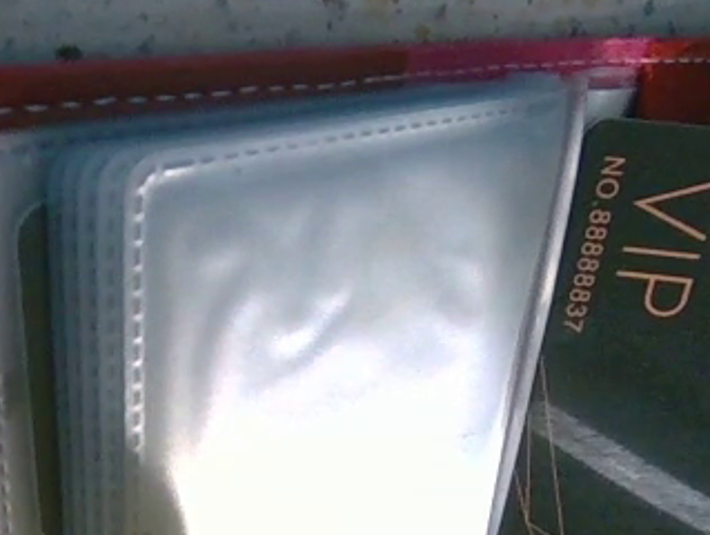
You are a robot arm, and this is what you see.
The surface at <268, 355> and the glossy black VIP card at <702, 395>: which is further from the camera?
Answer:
the glossy black VIP card at <702, 395>
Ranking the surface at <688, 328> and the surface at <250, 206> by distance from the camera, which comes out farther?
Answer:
the surface at <688, 328>
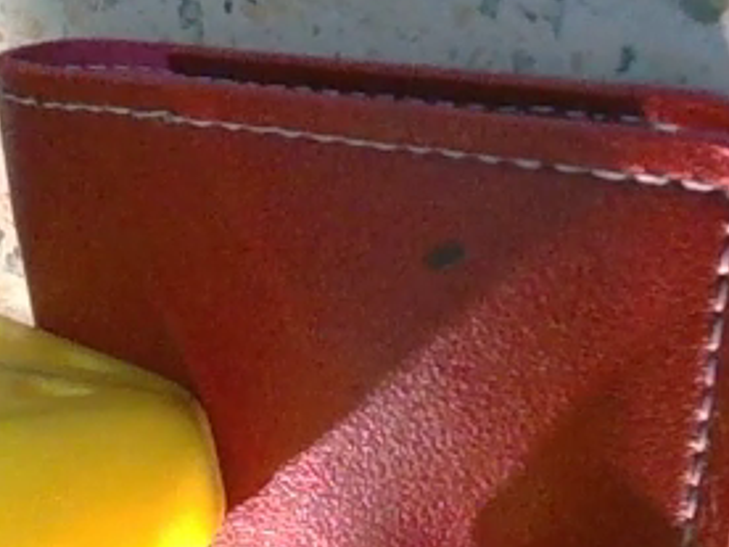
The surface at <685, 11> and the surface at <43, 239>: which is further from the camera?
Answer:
the surface at <43, 239>
